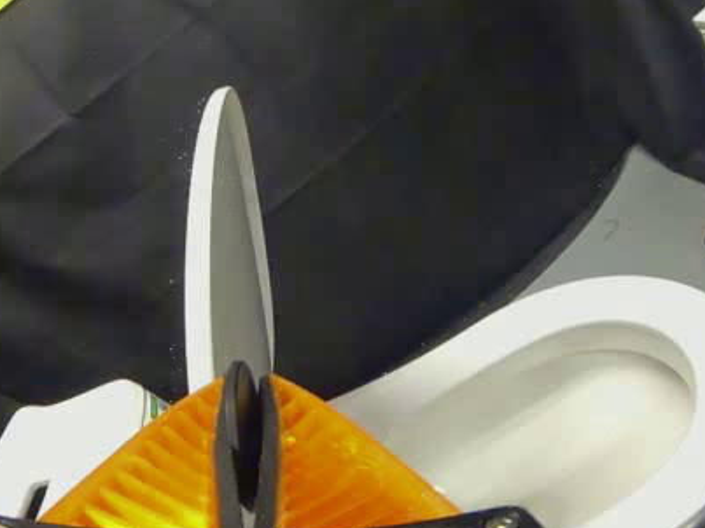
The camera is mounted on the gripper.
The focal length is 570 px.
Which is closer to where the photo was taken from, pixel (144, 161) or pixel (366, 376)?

pixel (144, 161)

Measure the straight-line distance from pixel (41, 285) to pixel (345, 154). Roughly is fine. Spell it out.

two feet

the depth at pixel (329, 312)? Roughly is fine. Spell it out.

four feet

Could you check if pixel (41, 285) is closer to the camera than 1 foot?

no

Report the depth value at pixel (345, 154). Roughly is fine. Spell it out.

four feet

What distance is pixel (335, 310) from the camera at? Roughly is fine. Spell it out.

four feet

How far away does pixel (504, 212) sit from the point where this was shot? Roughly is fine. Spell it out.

four feet

